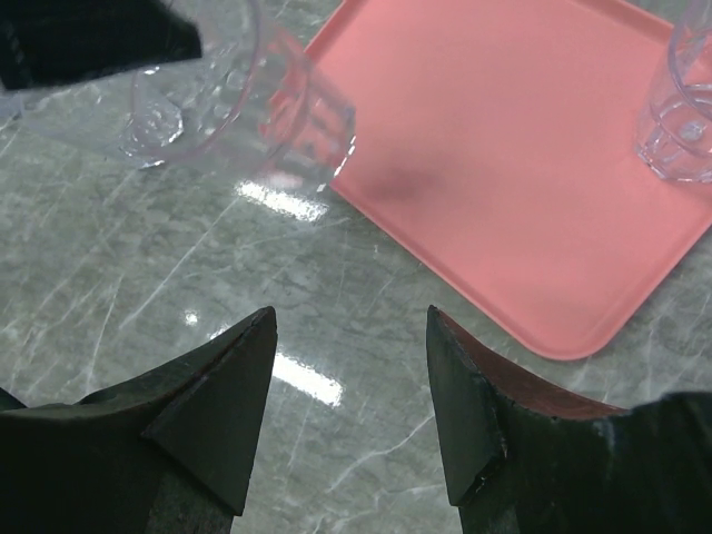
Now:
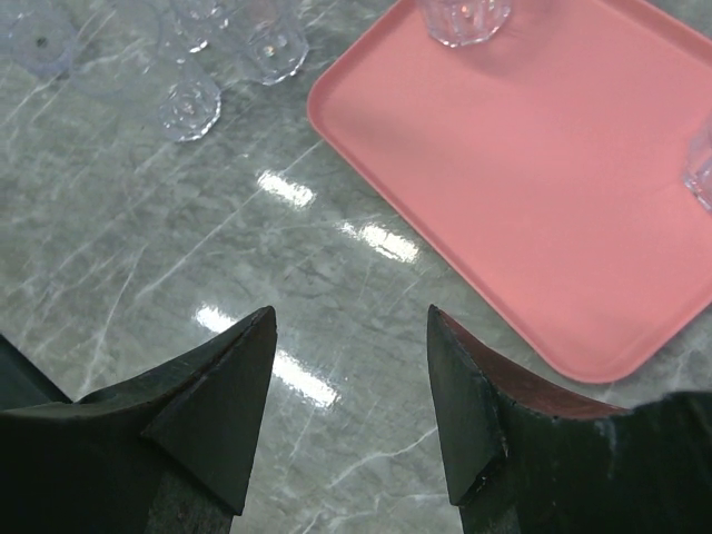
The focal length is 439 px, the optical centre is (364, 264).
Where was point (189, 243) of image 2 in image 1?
[165, 267]
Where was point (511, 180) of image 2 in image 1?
[471, 170]
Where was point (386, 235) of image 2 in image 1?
[356, 238]
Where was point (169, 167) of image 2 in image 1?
[137, 195]
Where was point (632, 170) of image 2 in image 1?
[586, 147]
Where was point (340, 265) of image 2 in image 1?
[315, 272]
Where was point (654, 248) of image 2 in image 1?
[615, 221]
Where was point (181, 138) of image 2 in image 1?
[145, 165]
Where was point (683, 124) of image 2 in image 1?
[630, 96]
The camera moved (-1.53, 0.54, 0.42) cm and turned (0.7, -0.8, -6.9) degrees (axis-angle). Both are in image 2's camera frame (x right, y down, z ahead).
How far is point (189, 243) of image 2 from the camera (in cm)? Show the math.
Match in image 1: (165, 267)
Lens distortion: small
Without the rotation = (165, 267) rotated by (-0.7, 0.8, 6.9) degrees = (173, 249)
Shift in x = 173 - 189 = -16 px
Pixels from centre = 173 - 364 = -191 px
Depth = (focal length · move right - pixels from centre · move ahead) / shift = (439 · (-1.53) - (-191) · 0.42) / (-16) = (-671.67 - (-80.22)) / (-16) = -591.45 / (-16) = 37.0 cm
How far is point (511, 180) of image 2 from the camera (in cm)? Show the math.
Match in image 1: (471, 170)
Lens distortion: small
Without the rotation = (471, 170) rotated by (-0.7, 0.8, 6.9) degrees = (487, 189)
Shift in x = 487 - 511 = -24 px
Pixels from centre = 487 - 364 = 123 px
Depth = (focal length · move right - pixels from centre · move ahead) / shift = (439 · (-1.53) - 123 · 0.42) / (-24) = (-671.67 - 51.66) / (-24) = -723.33 / (-24) = 30.1 cm
